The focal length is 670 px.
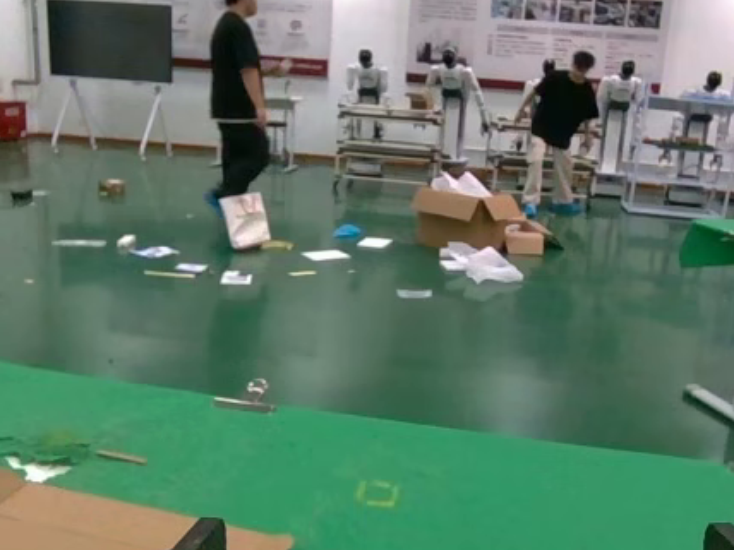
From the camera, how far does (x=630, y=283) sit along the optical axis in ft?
12.493

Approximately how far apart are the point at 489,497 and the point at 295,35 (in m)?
6.640

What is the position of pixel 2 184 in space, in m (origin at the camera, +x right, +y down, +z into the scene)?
(-2.820, -0.711, 5.425)

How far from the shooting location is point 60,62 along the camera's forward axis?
675.2 centimetres

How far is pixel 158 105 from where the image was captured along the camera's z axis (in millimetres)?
7011

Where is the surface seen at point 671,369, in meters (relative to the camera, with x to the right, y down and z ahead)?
(1.302, 0.405, 2.783)

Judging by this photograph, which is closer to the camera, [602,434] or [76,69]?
[602,434]

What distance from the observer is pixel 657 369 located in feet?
9.126

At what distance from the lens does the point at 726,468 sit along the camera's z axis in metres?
0.702

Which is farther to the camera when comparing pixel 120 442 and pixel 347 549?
pixel 120 442

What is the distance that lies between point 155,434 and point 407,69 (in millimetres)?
6227

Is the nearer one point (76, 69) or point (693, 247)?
point (693, 247)

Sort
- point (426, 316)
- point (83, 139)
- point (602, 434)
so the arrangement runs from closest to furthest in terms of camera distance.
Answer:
point (602, 434)
point (426, 316)
point (83, 139)

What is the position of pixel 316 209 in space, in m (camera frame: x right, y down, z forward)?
(-0.376, -0.498, 5.159)

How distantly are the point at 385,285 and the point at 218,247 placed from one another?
1110mm

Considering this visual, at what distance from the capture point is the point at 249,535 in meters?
0.598

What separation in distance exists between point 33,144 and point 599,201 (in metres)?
5.621

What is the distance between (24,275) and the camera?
3.537 metres

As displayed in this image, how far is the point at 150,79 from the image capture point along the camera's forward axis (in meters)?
6.818

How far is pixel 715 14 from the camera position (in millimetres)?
5708

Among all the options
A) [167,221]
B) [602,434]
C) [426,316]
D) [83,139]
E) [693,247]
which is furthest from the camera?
[83,139]

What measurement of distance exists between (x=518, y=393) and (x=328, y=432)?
6.322 ft

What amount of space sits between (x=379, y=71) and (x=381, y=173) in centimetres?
98.4
